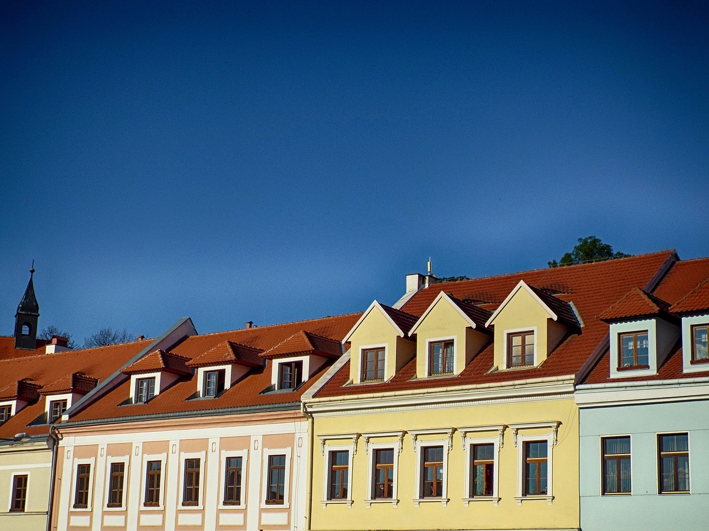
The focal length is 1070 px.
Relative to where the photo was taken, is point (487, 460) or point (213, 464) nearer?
point (487, 460)

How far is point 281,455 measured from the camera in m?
39.6

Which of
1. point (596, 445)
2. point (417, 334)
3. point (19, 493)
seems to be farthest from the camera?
point (19, 493)

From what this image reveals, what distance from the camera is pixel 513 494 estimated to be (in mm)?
33469

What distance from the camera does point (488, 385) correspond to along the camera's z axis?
113 ft

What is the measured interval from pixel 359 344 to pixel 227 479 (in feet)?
24.6

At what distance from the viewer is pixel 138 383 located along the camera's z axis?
4644 cm

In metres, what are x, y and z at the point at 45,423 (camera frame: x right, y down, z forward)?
(-14.27, 7.31, 49.34)

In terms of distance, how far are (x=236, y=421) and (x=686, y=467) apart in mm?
17427

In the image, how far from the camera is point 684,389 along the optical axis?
30.5 m

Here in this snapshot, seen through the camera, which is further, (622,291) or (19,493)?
(19,493)

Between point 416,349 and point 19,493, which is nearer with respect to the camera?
point 416,349

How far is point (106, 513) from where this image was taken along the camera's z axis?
44062mm

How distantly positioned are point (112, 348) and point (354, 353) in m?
19.5

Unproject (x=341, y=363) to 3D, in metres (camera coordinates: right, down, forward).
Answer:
(-0.49, 3.74, 40.59)

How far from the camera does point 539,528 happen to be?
3253cm

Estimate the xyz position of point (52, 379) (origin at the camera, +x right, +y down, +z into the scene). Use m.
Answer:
(-15.22, 5.76, 53.78)

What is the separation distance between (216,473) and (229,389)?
11.8 ft

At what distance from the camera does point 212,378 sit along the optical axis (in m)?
43.9

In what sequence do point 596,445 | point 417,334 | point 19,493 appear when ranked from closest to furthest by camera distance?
point 596,445 < point 417,334 < point 19,493

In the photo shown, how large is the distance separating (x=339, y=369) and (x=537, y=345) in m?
8.56

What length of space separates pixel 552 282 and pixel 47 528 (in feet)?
78.5

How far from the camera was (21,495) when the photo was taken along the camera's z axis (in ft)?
156
